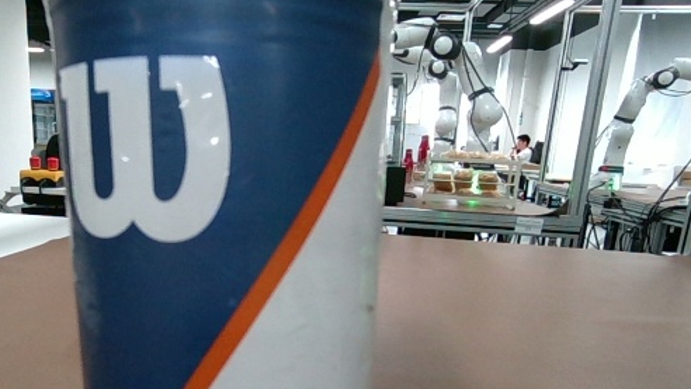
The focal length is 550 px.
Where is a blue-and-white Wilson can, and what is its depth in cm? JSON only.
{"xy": [222, 70], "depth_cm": 8.5}
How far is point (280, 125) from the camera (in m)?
0.089
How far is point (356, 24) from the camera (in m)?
0.091
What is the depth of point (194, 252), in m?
0.092
